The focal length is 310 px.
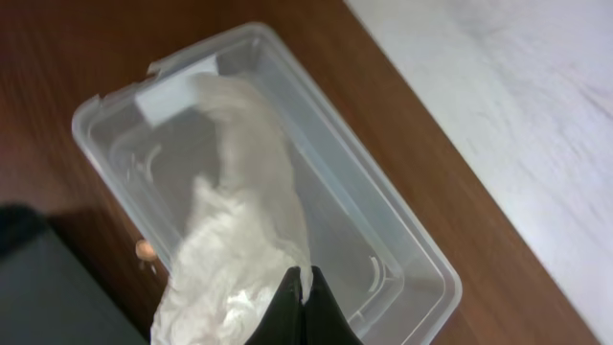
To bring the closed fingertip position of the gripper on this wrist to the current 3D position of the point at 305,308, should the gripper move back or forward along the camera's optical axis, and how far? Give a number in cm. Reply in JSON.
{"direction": "back", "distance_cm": 2.6}

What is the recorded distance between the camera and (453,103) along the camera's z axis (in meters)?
0.391

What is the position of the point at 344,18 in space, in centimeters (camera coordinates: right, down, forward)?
(5.3, -22.1, 44.4)

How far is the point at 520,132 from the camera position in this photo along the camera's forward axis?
34.1 centimetres

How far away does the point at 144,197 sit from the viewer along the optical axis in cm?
32.2

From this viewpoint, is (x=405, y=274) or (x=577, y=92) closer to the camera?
(x=577, y=92)

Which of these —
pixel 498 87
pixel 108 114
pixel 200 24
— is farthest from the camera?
pixel 200 24

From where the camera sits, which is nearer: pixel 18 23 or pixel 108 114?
pixel 108 114

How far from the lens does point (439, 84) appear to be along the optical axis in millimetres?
392

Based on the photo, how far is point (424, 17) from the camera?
35.2 cm

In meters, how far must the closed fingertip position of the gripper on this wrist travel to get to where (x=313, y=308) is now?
0.028

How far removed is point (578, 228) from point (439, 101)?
216 mm

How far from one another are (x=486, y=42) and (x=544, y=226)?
0.243 m

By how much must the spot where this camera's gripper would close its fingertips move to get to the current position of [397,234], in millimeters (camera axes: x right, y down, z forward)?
(94, 30, 227)

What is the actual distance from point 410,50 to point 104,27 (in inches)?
14.51

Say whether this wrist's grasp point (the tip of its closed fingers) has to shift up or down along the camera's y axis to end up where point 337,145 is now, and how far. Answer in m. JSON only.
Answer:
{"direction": "up", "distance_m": 0.061}

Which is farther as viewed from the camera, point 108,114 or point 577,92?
point 577,92

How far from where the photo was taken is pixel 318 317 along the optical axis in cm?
6.4

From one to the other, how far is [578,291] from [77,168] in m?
0.618

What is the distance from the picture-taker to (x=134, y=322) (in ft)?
0.977

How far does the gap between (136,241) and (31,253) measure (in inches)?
3.53

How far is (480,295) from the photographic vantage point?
0.399 meters

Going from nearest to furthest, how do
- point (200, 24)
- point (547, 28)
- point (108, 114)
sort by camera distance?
point (108, 114)
point (547, 28)
point (200, 24)

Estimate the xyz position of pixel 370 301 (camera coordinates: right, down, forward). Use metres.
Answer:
(0.071, 0.146, 0.353)

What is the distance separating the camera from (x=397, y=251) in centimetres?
34.6

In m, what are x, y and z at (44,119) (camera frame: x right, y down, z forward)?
(-0.273, -0.056, 0.319)

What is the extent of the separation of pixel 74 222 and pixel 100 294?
0.246 ft
